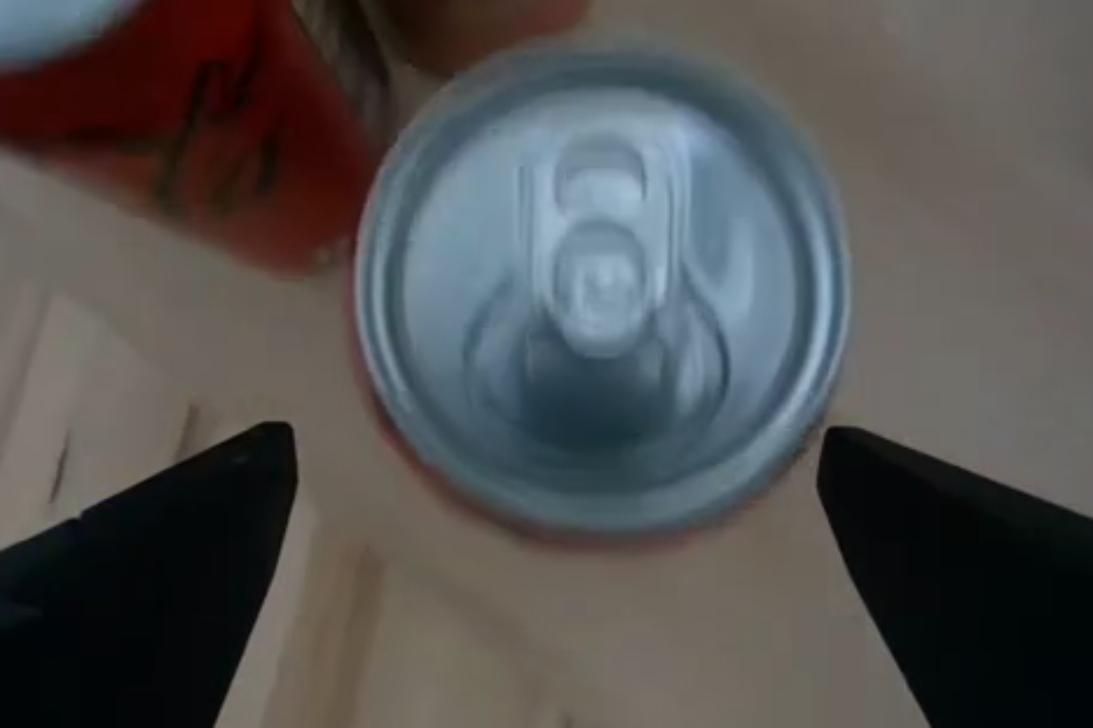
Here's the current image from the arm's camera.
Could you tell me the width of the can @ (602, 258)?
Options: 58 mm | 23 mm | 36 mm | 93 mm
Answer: 58 mm
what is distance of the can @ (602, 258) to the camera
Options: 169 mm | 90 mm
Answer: 90 mm
